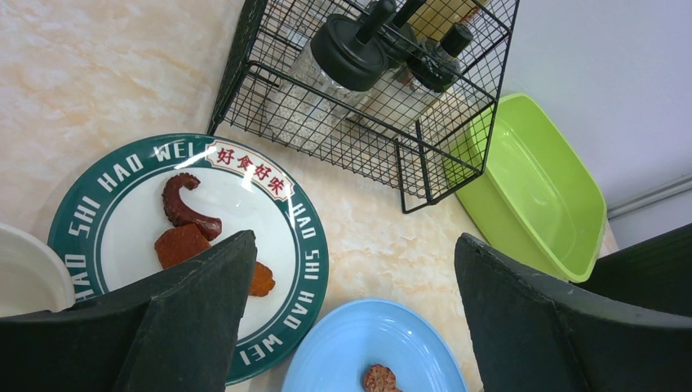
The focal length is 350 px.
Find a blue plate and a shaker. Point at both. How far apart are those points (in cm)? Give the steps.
Blue plate: pixel (373, 332), depth ≈ 32.8 cm
Shaker: pixel (339, 65), depth ≈ 26.9 cm
Difference in the image plane ≈ 22.9 cm
Depth difference = 32.8 - 26.9 = 5.9 cm
Straight-line distance = √(difference in the image plane² + depth difference²) = √(22.9² + 5.9²) = 23.6 cm
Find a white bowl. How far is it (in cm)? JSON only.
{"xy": [37, 289], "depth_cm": 19.5}
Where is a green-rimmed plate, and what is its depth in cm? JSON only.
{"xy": [111, 222], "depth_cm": 24.8}
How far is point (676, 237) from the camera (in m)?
0.50
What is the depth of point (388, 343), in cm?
33.3
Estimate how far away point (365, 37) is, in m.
0.28
